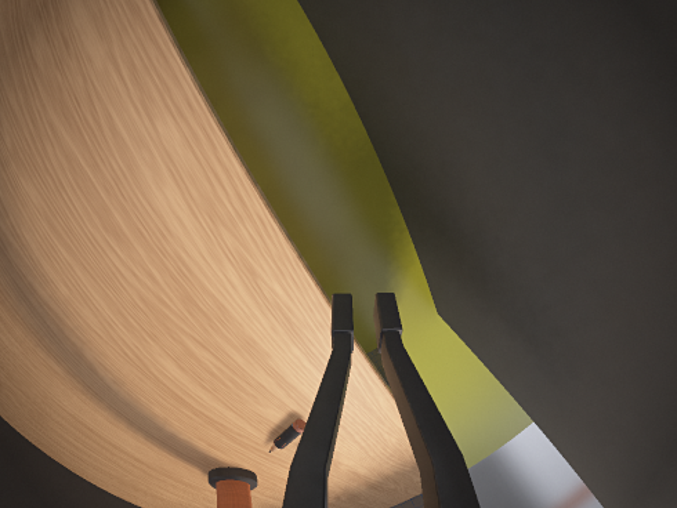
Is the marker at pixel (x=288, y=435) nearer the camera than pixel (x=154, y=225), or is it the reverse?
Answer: pixel (x=154, y=225)
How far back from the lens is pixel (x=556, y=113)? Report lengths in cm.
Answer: about 24.2 cm
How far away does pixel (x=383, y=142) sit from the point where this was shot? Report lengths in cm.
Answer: about 84.6 cm
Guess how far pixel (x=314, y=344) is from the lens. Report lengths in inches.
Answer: about 11.1 in
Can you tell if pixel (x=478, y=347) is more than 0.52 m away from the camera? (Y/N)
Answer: Y
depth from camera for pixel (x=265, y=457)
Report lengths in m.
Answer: about 0.357 m
